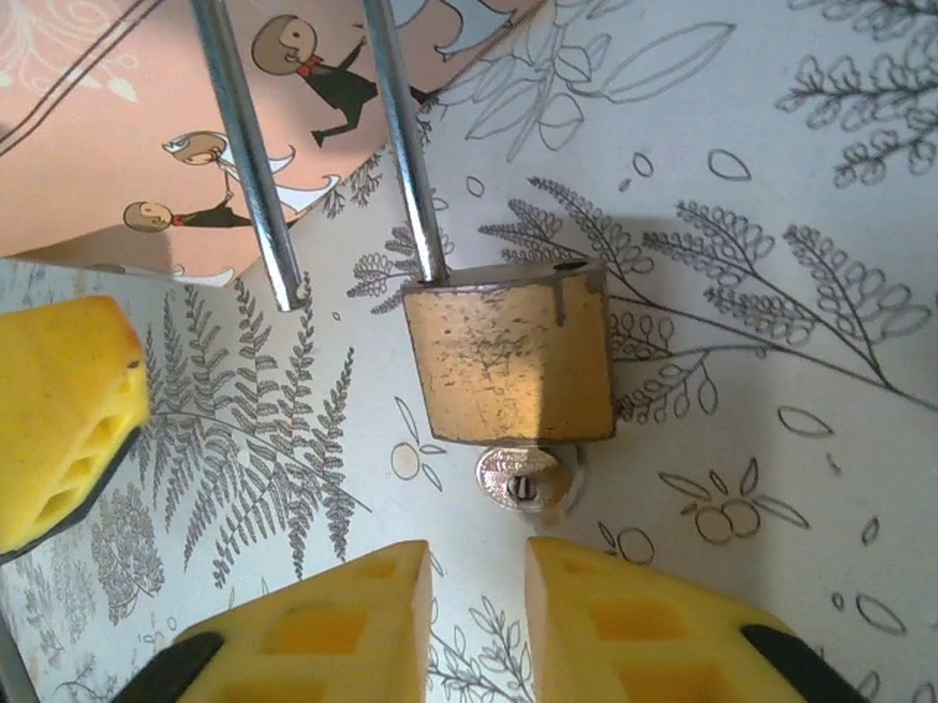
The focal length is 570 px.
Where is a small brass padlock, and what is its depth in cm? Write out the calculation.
Location: (509, 359)
Edge pixels: (416, 363), (611, 348)
Size in the image = √((611 - 416)² + (363 - 348)²) = 196 px
Real size ≈ 2.9 cm
Distance = focal length × real size / size in the image = 570 × 2.9 / 196 = 8.4 cm
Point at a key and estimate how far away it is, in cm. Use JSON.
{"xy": [516, 476], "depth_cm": 9.2}
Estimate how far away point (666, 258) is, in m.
0.086
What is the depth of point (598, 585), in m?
0.074
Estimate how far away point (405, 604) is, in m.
0.070
